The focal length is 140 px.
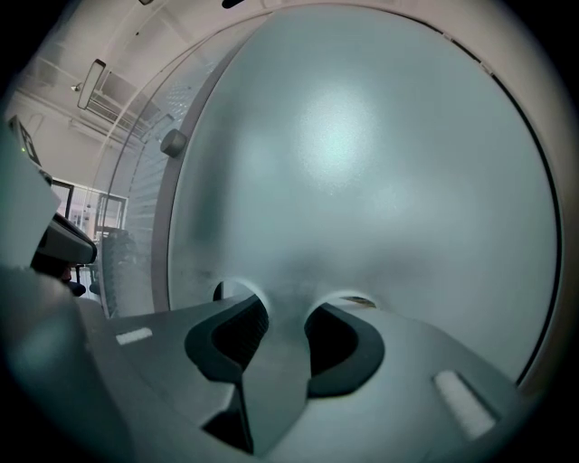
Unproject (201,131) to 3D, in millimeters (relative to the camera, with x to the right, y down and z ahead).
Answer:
(-104, -115, 128)

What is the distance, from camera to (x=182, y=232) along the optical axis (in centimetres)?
11.7

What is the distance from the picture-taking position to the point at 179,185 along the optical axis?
0.12m

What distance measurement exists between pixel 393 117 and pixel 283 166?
0.13 metres

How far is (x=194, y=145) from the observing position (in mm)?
126

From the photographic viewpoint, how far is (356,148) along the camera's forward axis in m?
0.10

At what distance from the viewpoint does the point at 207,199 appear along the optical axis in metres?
0.12

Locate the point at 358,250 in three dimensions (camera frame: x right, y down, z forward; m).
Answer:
(0.058, 0.019, 0.103)

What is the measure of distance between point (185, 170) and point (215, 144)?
0.145ft

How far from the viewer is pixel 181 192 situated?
0.12 meters

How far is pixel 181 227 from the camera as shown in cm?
11.8

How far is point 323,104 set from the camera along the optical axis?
112 millimetres

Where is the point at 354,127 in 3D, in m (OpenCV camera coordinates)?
(0.062, -0.094, 0.105)

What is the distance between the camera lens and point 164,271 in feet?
0.37
